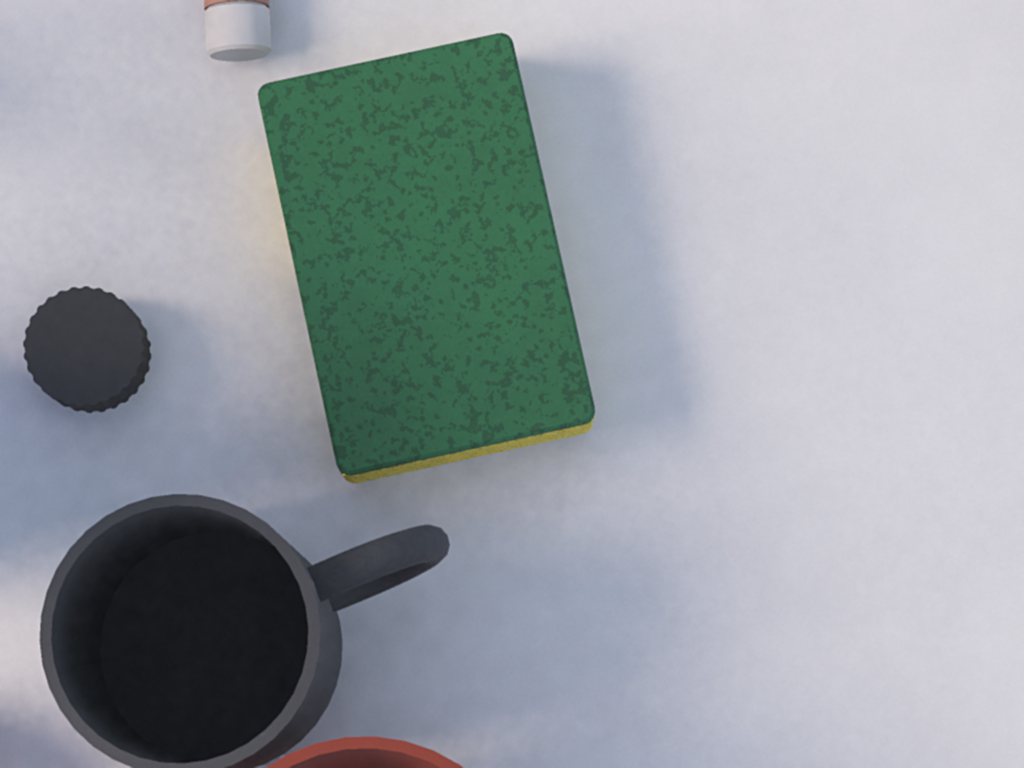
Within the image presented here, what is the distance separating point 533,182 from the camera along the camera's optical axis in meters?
0.90

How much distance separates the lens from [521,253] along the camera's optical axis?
2.933 feet

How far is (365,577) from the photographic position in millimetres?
831

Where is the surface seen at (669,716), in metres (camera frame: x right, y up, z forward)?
(0.044, -0.094, 0.911)

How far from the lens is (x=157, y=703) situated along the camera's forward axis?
909 millimetres

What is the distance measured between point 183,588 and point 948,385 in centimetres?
22.5

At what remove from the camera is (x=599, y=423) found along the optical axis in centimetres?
92.1

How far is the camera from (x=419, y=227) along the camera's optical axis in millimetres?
895

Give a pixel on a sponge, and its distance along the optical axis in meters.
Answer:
(426,258), 0.894 meters

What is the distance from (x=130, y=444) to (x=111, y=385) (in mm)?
24

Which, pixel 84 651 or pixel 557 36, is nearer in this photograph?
pixel 84 651

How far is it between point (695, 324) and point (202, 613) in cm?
16.3

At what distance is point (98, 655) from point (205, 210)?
0.431ft

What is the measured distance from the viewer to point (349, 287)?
2.930ft

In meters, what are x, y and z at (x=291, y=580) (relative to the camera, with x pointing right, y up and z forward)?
(-0.062, -0.056, 0.912)

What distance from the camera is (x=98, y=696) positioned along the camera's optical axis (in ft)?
2.89
